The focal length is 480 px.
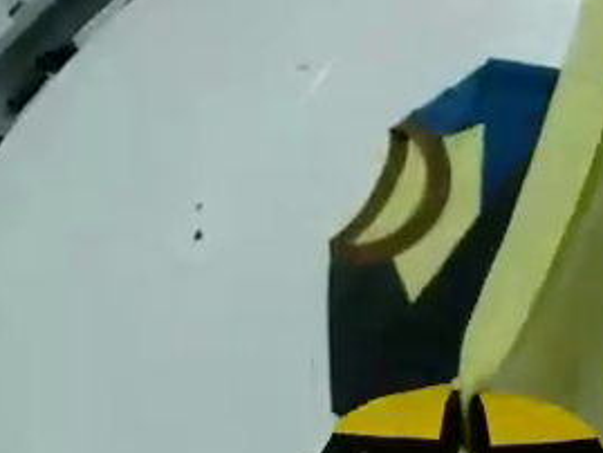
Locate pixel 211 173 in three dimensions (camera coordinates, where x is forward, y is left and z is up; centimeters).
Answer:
(46.9, 9.1, 4.9)

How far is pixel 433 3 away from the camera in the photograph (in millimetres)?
516

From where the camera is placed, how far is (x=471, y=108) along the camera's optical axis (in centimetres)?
39.1

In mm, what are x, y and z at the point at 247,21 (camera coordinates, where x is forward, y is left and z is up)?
(639, 92, 284)

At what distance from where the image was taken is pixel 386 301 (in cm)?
32.3

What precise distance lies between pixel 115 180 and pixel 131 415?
273 mm

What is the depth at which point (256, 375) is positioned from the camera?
1.090 ft

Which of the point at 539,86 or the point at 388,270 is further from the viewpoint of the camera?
the point at 539,86

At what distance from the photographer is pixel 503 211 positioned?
0.33m

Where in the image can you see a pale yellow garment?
(581, 214)

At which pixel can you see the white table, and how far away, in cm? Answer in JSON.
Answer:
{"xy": [167, 317], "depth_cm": 39.1}

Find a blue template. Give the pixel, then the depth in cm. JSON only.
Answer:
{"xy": [413, 245], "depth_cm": 33.9}

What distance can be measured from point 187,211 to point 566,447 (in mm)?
413

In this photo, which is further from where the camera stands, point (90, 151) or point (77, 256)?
point (90, 151)

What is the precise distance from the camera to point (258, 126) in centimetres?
48.5

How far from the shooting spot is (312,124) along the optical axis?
45.6 centimetres

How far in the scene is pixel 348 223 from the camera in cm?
37.3

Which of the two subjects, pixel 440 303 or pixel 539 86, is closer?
pixel 440 303

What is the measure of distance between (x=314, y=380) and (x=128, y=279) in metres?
0.21

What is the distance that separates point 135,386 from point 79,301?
4.98 inches
